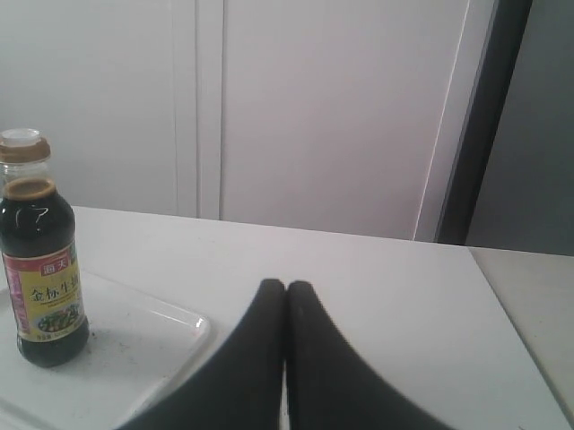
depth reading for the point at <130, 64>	1129 mm
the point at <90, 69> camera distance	1142 mm
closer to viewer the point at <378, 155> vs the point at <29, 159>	The point at <29, 159>
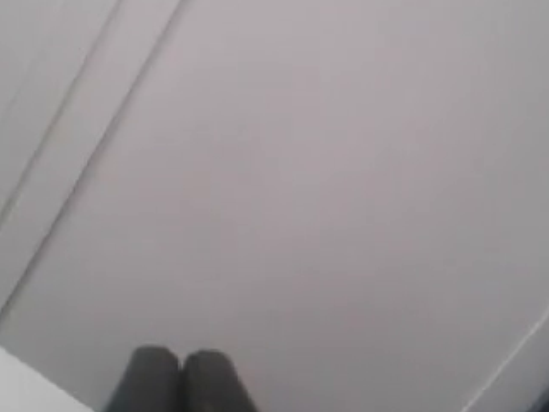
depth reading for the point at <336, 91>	1016 mm
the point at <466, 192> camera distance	1017 mm
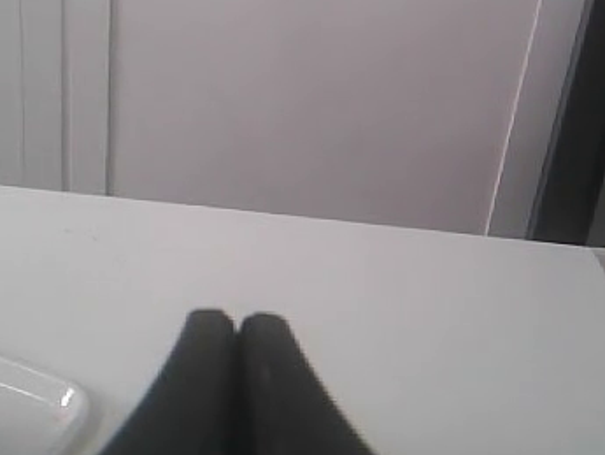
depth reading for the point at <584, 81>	1106 mm
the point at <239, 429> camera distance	96 mm
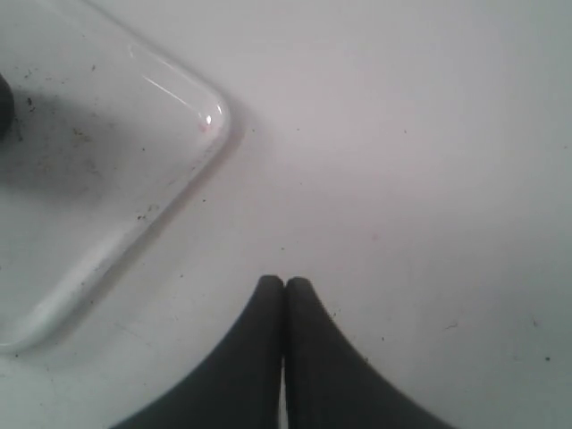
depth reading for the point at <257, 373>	73 mm
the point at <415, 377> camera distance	235 mm
